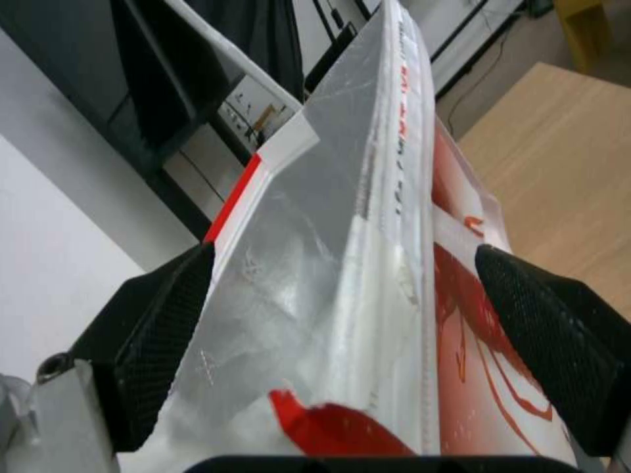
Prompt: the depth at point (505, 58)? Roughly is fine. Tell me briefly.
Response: Close to 222 centimeters.

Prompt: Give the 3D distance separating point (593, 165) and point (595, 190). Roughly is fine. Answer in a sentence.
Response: I get 4 centimeters.

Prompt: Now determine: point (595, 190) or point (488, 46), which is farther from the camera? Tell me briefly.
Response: Point (488, 46), I'd say.

